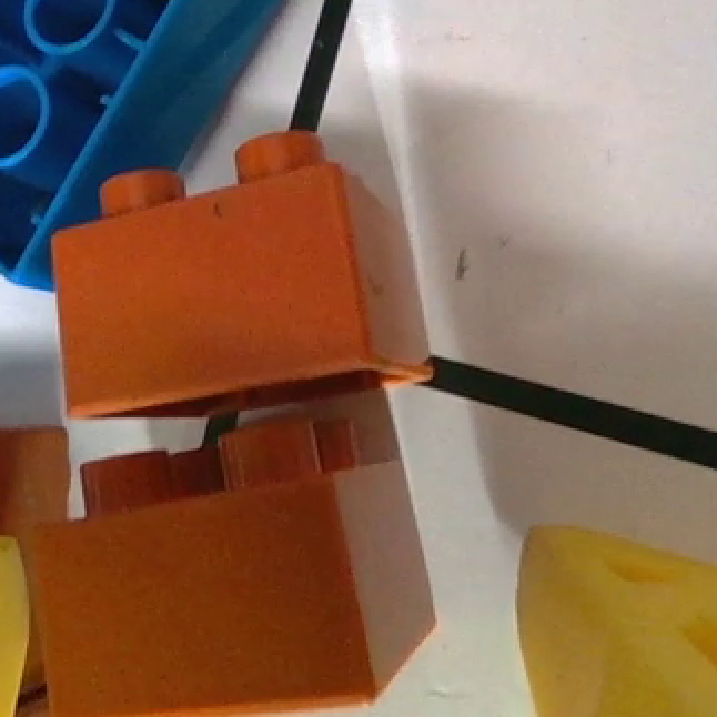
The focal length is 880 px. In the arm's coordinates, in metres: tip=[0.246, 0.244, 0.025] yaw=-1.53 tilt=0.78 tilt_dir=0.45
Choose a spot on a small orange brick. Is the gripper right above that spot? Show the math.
Small orange brick: pixel (229, 604)
Spot straight below the gripper: (267, 579)
Gap right in the image: about 0.003 m
Gap up in the image: about 0.000 m
Image right, in the arm's axes = (cos(yaw), sin(yaw)) = (cos(-1.53), sin(-1.53)) = (0.041, -0.999)
Image up, in the arm's axes = (-sin(yaw), cos(yaw)) = (0.999, 0.041)
Move = gap right * image right + gap up * image up = 0.003 * (0.041, -0.999) + 0.000 * (0.999, 0.041) = (0.000, -0.003) m
New position = tip + move = (0.246, 0.244) + (0.000, -0.003) = (0.246, 0.241) m
Distance to move = sqrt(0.000^2 + (-0.003)^2) = 0.003 m
Lined up (within 0.02 m)? 0.003 < 0.02, so yes
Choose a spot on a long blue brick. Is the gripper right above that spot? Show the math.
Long blue brick: pixel (105, 5)
Spot straight below the gripper: (267, 579)
Gap right in the image: about -0.017 m
Gap up in the image: about 0.069 m
Image right, in the arm's axes = (cos(yaw), sin(yaw)) = (cos(-1.53), sin(-1.53)) = (0.041, -0.999)
Image up, in the arm's axes = (-sin(yaw), cos(yaw)) = (0.999, 0.041)
Move = gap right * image right + gap up * image up = -0.017 * (0.041, -0.999) + 0.069 * (0.999, 0.041) = (0.068, 0.020) m
New position = tip + move = (0.246, 0.244) + (0.068, 0.020) = (0.314, 0.264) m
Distance to move = sqrt(0.068^2 + 0.020^2) = 0.071 m
Lined up (within 0.02 m)? 0.071 >= 0.02, so no
